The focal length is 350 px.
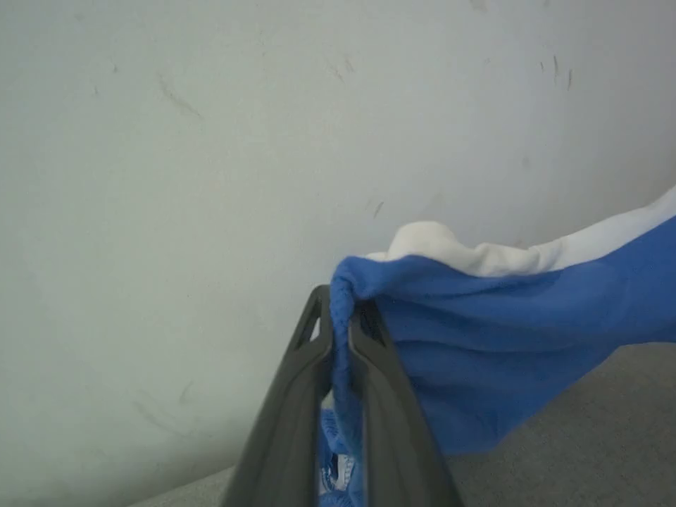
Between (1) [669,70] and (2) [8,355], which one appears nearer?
(2) [8,355]

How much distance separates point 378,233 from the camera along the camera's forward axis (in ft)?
0.931

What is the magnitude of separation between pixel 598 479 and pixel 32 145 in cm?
38.8

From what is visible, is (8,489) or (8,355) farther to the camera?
(8,489)

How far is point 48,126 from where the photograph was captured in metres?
0.192

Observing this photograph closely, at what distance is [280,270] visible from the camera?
10.83 inches

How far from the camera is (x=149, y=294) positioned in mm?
255

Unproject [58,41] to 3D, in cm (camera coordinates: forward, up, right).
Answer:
(17.6, 10.6, -14.0)

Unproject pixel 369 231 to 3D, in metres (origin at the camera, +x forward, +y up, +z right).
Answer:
(0.280, 0.018, 0.026)

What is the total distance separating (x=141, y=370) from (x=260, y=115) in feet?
0.738

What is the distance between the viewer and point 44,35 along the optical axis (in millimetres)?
173

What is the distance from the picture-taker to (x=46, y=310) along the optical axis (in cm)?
23.9

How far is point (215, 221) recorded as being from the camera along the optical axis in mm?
242

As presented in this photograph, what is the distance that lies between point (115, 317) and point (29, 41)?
17.3 centimetres

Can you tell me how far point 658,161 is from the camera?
13.04 inches

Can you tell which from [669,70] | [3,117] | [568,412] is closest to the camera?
[3,117]

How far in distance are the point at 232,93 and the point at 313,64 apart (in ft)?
0.168
